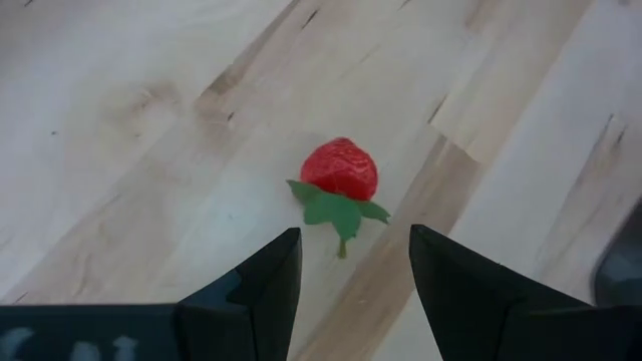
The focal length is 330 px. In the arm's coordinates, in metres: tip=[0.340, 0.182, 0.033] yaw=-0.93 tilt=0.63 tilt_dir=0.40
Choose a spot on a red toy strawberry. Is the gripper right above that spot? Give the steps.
Red toy strawberry: at (341, 169)
Where the gripper would land: (332, 248)
Offset right in the image ~ -0.001 m
Offset up in the image ~ 0.028 m
Image right, in the arm's axes = (cos(yaw), sin(yaw)) = (cos(-0.93), sin(-0.93)) = (0.598, -0.802)
Image up, in the arm's axes = (-sin(yaw), cos(yaw)) = (0.802, 0.598)
Move = offset right * image right + offset up * image up = -0.001 * (0.598, -0.802) + 0.028 * (0.802, 0.598) = (0.022, 0.018) m
Goal = tip + move = (0.340, 0.182) + (0.022, 0.018) = (0.362, 0.200) m
Length of the move = sqrt(0.022**2 + 0.018**2) = 0.028 m
Lined up (within 0.02 m)? 0.028 >= 0.02, so no
